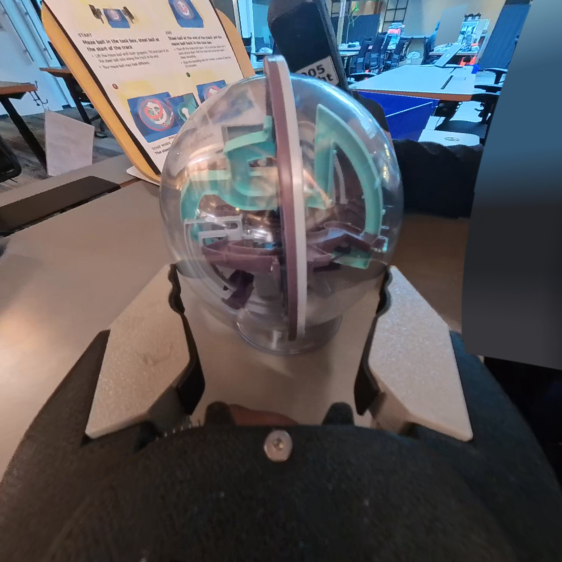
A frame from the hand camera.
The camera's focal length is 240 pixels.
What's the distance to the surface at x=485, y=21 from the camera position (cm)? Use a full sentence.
Looking through the camera, the surface at x=485, y=21 is about 465.3 centimeters away.
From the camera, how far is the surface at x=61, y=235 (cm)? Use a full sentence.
The surface at x=61, y=235 sits 33.6 centimeters from the camera.
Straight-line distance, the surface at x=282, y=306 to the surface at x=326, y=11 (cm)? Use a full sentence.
The distance of the surface at x=282, y=306 from the surface at x=326, y=11 is about 24.1 centimeters.
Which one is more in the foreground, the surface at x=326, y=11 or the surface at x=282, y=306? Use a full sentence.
Comparing the surface at x=326, y=11 and the surface at x=282, y=306, the smaller distance from the camera belongs to the surface at x=282, y=306.
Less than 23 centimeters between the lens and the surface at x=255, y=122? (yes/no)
Yes.
